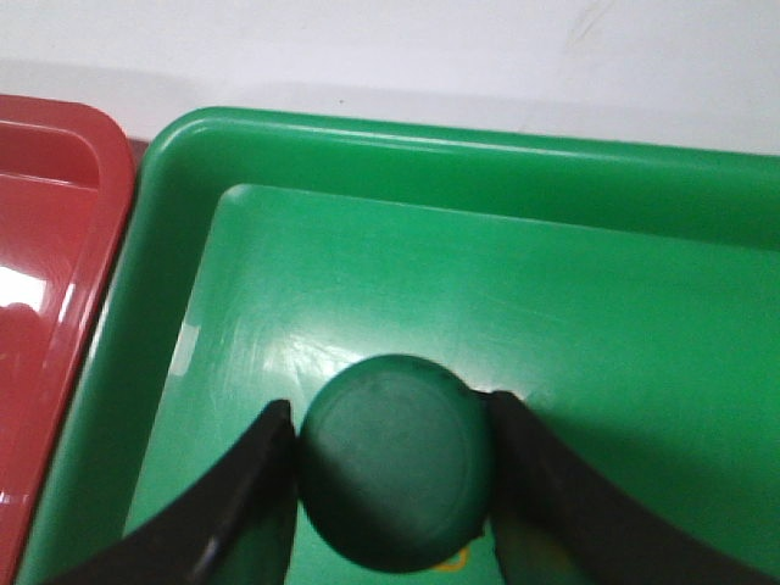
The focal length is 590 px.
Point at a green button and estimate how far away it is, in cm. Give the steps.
Position in the image: (396, 445)
Edge pixels: (300, 463), (492, 463)
Span in pixels = 492 - 300 = 192 px
Actual span ≈ 3.2 cm
Distance = focal length × actual span / span in pixels = 590 × 3.2 / 192 = 9.8 cm
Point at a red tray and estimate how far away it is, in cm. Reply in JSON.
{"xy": [66, 159], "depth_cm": 23.7}
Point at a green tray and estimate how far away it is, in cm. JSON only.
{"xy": [597, 279], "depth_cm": 19.1}
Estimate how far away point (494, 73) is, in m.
0.21
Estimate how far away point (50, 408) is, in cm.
19.7
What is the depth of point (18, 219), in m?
0.25
